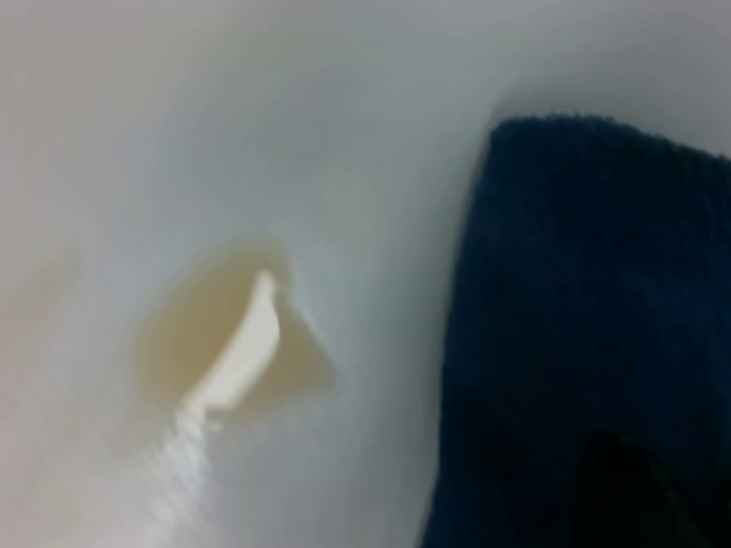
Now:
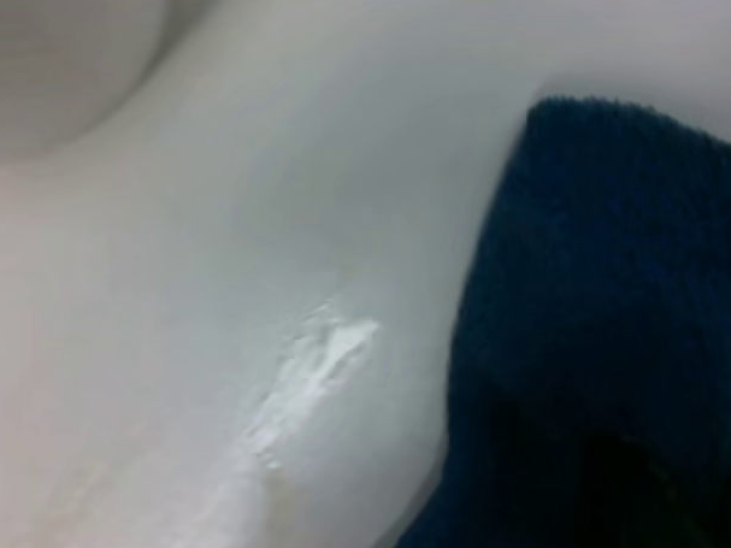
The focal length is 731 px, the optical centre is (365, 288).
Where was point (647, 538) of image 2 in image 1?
on the gripper
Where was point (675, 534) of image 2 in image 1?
on the gripper
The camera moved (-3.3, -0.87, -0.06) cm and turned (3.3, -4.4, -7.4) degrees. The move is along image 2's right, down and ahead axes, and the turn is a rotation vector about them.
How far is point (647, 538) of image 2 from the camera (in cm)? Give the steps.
Same point in image 1: it moves with the camera, so can't triangulate
Estimated depth ≈ 9.1 cm
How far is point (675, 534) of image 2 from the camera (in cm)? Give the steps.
Same point in image 1: it moves with the camera, so can't triangulate
Estimated depth ≈ 9.2 cm
